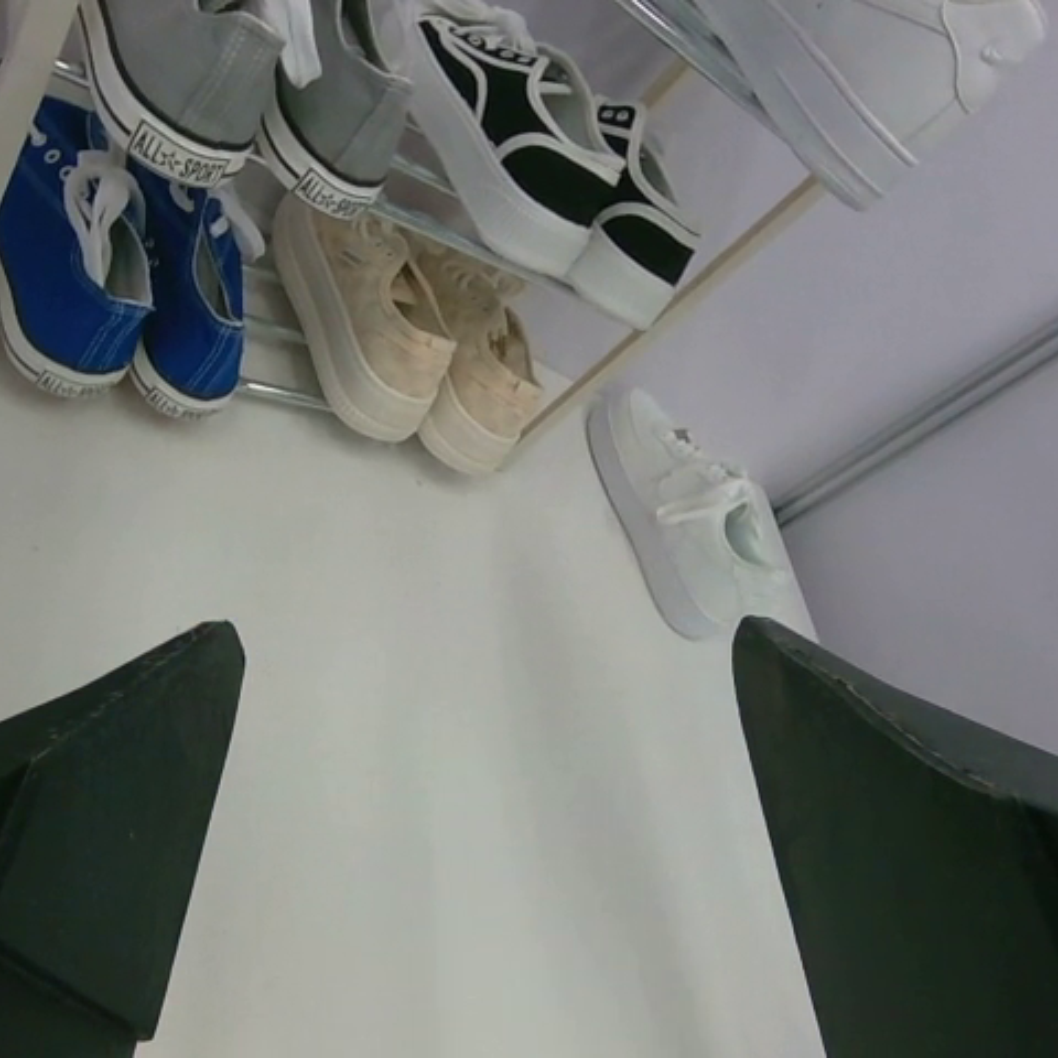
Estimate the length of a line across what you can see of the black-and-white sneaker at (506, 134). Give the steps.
Actual span ~ 10.6 cm
Edge pixels: (446, 169), (586, 90)
Apparent span = sqrt((586 - 446)**2 + (169 - 90)**2) = 161 px
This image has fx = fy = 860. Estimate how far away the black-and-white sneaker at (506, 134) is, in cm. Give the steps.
Depth = focal length * actual span / apparent span = 860 * 10.6 / 161 = 56.6 cm
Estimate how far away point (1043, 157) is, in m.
0.779
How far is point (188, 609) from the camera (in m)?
0.493
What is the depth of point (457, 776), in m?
0.554
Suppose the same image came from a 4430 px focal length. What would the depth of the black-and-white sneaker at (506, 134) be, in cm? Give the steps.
Depth = focal length * actual span / apparent span = 4430 * 10.6 / 161 = 291.7 cm
